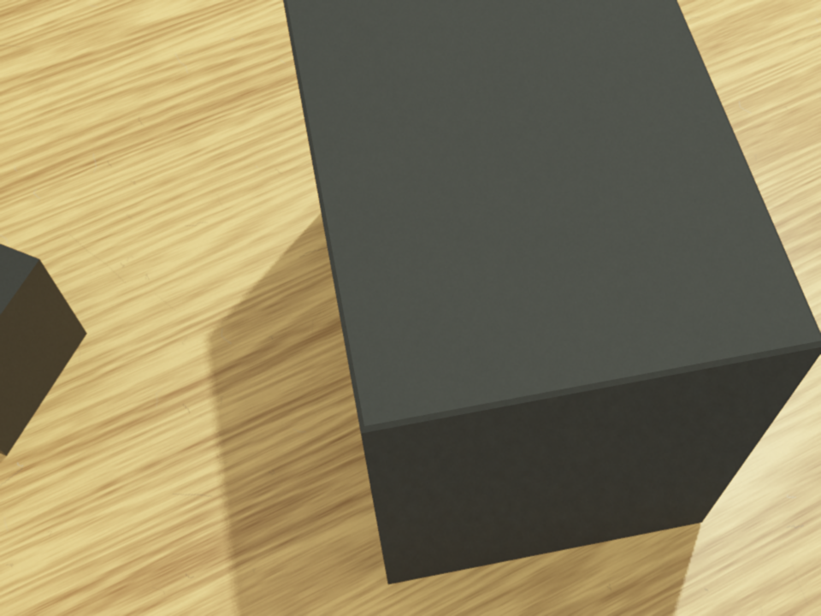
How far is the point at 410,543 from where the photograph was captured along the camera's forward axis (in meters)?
0.23

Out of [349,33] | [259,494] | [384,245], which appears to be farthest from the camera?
[259,494]

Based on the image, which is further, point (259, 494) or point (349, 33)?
point (259, 494)

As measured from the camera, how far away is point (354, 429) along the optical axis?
0.28 m

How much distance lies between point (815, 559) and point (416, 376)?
0.450ft

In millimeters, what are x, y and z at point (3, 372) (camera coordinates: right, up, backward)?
(-101, -16, -260)

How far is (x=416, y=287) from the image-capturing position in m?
0.18

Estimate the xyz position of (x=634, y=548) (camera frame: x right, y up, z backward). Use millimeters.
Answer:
(55, -59, -259)

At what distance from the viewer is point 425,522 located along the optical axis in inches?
8.59

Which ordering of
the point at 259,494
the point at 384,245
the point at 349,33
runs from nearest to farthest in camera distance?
1. the point at 384,245
2. the point at 349,33
3. the point at 259,494

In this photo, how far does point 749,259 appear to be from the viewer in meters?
0.18

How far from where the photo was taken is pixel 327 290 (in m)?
0.30

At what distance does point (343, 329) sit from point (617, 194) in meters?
0.06

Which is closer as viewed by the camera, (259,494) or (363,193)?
(363,193)

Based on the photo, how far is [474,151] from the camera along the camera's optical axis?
0.20 meters

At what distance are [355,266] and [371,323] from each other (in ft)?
0.04

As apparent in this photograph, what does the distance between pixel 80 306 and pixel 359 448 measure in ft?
0.30

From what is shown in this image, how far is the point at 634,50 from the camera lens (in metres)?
0.21

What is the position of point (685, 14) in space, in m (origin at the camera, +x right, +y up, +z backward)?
(0.090, 0.096, -0.344)

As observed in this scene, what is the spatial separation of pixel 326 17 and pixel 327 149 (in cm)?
3.4

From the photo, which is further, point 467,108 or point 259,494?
point 259,494

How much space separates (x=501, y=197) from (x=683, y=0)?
191mm

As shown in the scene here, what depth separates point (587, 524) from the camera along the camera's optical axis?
243 mm
